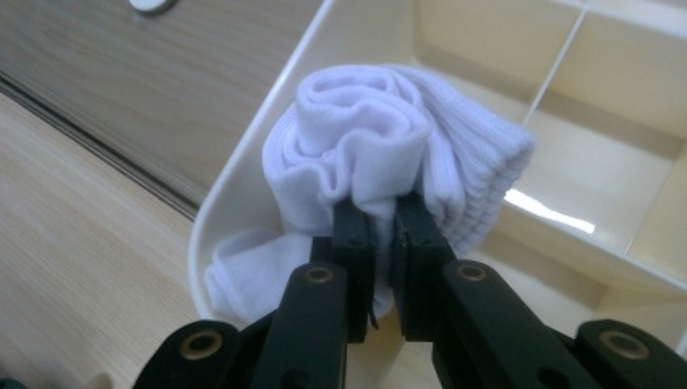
**what depth is the spot at column 401, row 55 at
(in centimetres)**
15.4

**If I'm looking through this camera, how far away is the spot at column 222, row 101 (centimetres)?**
18.9

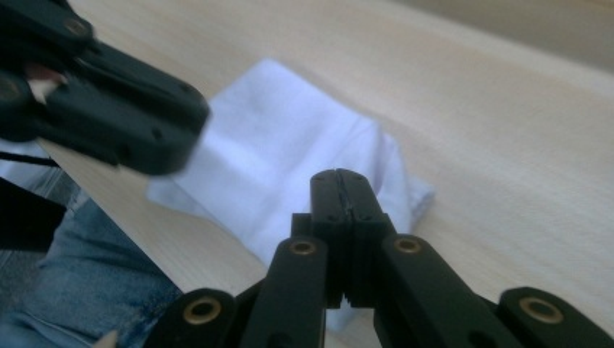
**what depth is the cloth at column 290, row 145 at
(in centimetres)**
15.7

**If I'm looking through this camera, how far away is the spot at column 119, row 71 (centimetres)?**
9.0

